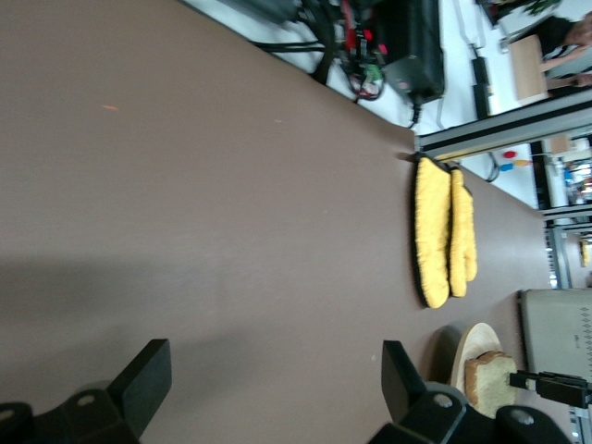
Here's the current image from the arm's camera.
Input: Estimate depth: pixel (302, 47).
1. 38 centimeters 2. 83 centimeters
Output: 1
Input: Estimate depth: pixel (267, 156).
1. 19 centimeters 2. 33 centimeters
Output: 2
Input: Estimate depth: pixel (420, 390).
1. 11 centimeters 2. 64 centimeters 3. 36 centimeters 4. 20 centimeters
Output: 1
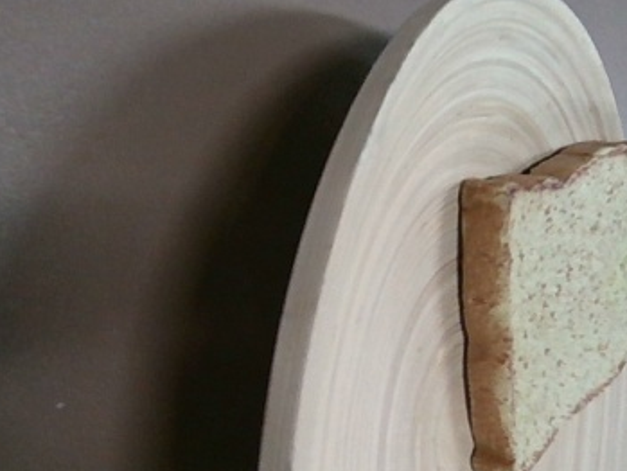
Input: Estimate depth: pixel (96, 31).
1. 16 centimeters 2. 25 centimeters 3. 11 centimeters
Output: 1
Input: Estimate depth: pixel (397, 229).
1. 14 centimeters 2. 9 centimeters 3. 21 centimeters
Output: 3
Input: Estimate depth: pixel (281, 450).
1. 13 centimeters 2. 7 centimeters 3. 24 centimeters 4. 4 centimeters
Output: 1
